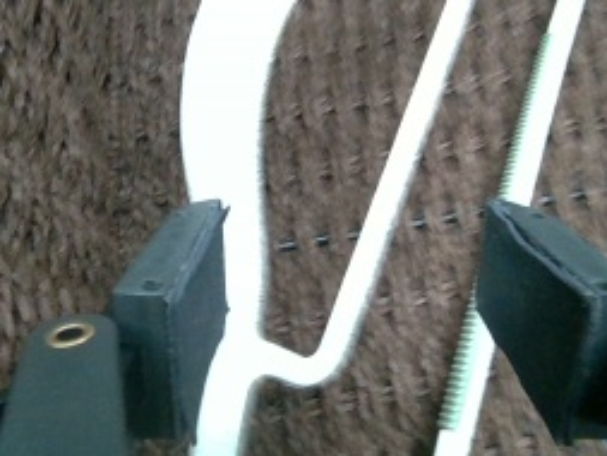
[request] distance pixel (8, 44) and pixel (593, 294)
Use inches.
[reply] about 4.6 inches
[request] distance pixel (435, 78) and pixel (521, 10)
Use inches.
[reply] about 2.0 inches
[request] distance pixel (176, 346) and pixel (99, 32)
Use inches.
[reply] about 6.2 inches
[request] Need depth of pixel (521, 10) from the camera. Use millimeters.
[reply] about 214 millimeters
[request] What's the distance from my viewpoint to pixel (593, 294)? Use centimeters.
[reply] about 6.9 centimeters
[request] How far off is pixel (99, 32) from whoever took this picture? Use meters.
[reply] about 0.186 meters
